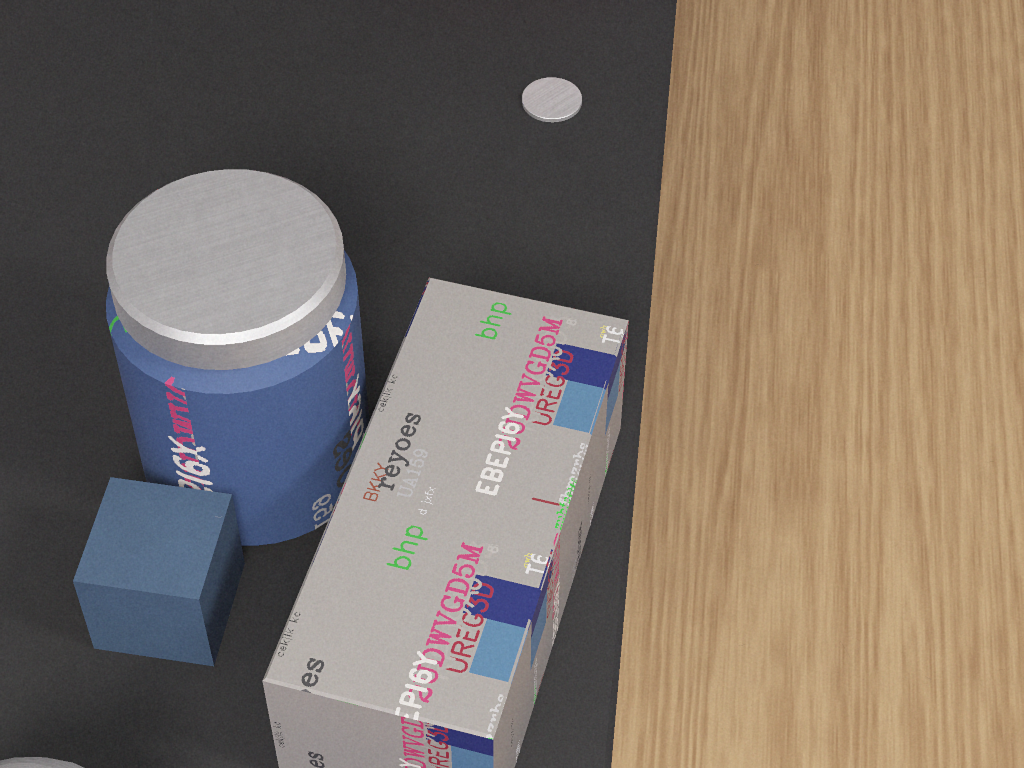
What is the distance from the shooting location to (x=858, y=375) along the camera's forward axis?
1.582 m

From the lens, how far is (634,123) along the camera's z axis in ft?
2.417

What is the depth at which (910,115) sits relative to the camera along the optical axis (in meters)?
1.768

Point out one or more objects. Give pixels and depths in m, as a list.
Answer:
- box (452,539): 0.553 m
- cube (160,571): 0.569 m

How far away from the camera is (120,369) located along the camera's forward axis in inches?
22.71

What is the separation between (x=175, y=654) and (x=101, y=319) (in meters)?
0.140

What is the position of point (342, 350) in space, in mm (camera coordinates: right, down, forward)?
(-49, -10, 569)

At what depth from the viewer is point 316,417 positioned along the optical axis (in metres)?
0.576

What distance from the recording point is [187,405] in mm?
559

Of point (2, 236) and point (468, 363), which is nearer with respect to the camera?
point (468, 363)

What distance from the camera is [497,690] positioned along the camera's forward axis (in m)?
0.523

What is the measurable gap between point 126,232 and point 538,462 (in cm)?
13.5

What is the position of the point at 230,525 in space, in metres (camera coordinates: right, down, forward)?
(-0.084, 0.042, 0.589)

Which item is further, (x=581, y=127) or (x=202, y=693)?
(x=581, y=127)

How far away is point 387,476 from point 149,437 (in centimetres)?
7.5

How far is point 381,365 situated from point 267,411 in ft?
0.348

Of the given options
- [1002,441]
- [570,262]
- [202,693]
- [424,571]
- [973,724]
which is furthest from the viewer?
[1002,441]

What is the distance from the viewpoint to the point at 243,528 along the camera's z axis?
1.983 feet
